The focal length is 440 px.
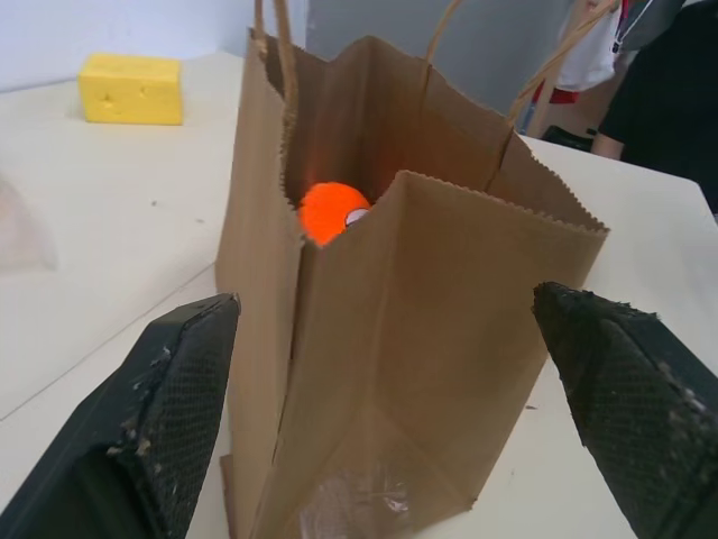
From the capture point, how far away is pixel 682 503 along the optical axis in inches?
2.38

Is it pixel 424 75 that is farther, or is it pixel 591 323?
pixel 424 75

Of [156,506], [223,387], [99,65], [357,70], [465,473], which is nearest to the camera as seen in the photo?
[156,506]

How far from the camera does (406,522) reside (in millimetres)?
175

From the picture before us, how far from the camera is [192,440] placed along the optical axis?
0.07 metres

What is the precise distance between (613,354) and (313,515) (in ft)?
0.46

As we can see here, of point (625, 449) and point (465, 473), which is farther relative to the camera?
point (465, 473)

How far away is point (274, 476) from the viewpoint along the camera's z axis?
127mm

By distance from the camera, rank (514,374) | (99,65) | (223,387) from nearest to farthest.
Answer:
(223,387) < (514,374) < (99,65)

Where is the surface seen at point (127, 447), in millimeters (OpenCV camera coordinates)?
(-29, 22, 55)

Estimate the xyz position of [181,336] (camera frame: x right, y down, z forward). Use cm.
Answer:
(-2.9, 1.0, 7.1)

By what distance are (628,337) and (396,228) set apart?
0.07 metres

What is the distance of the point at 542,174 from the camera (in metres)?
0.13

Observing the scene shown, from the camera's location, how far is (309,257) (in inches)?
3.62

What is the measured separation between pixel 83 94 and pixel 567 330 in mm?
500

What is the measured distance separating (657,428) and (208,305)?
7.8 centimetres

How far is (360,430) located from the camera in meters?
0.19

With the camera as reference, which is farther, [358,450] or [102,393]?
[358,450]

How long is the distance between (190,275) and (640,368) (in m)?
0.27

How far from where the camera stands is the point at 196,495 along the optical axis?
0.244 feet

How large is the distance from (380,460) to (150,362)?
0.471 ft

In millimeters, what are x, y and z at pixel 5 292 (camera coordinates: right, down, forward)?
(-207, 12, 255)

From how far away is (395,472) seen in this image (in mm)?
185
